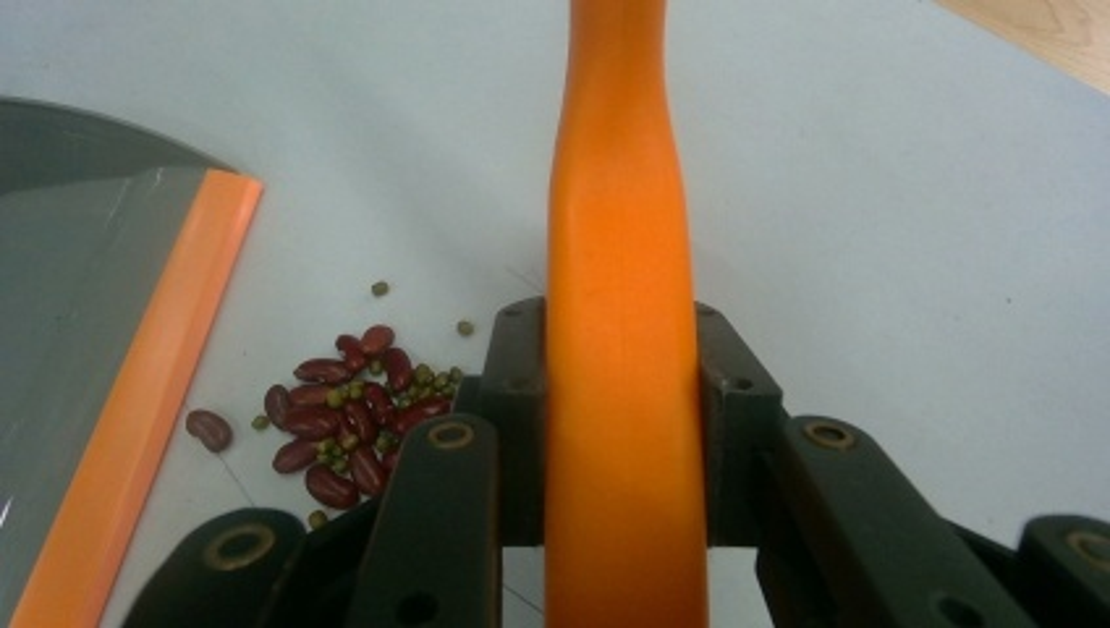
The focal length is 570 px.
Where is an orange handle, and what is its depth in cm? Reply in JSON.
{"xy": [626, 490], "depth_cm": 7.7}
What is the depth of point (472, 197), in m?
0.192
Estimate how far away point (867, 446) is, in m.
0.069
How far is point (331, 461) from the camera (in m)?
0.155
